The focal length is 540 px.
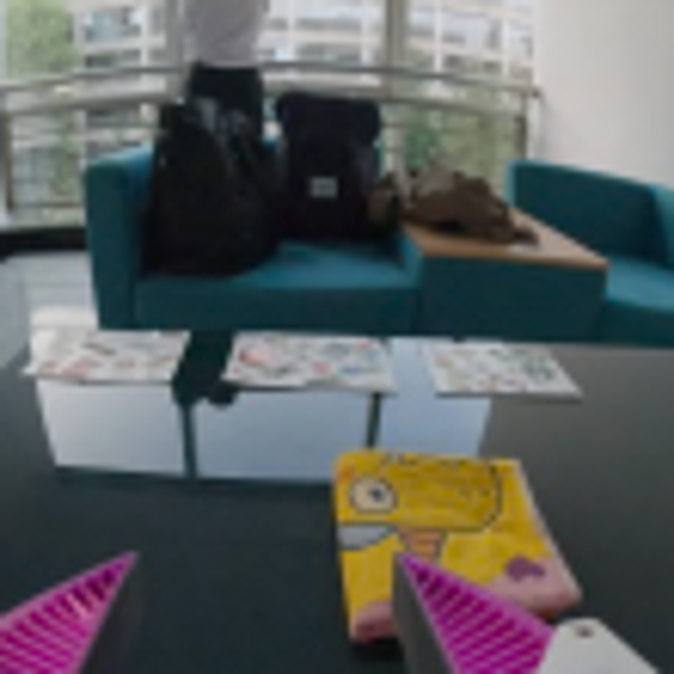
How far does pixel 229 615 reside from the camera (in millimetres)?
335

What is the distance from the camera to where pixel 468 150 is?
2937mm

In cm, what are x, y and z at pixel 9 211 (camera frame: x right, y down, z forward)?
(-200.8, -81.2, 282.8)

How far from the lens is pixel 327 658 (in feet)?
1.018

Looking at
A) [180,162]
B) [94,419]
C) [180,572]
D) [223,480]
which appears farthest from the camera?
[180,162]

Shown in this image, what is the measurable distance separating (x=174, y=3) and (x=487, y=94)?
186.7 centimetres

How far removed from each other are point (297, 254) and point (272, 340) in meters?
0.598

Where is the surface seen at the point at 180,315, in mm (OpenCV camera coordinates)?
(-327, -47, 1097)

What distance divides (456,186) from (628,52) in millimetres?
1418

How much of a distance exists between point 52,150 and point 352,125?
2.260 metres

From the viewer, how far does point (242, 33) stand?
215.5 centimetres

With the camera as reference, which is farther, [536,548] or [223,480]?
[223,480]

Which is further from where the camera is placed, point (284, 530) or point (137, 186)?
point (137, 186)

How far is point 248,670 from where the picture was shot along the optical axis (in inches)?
11.60

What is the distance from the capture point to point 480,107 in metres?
2.834

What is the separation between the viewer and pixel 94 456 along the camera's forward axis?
485 mm

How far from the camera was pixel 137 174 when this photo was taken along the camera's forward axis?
104.1 centimetres

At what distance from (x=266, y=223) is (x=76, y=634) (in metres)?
1.161

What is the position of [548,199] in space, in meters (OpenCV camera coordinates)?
(0.713, -0.454, 1.645)

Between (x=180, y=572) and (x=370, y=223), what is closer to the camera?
(x=180, y=572)

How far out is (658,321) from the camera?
3.722ft

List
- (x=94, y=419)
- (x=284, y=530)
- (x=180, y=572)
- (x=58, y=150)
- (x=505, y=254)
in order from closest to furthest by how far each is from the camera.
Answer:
(x=180, y=572) < (x=284, y=530) < (x=94, y=419) < (x=505, y=254) < (x=58, y=150)

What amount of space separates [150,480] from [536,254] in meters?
0.938
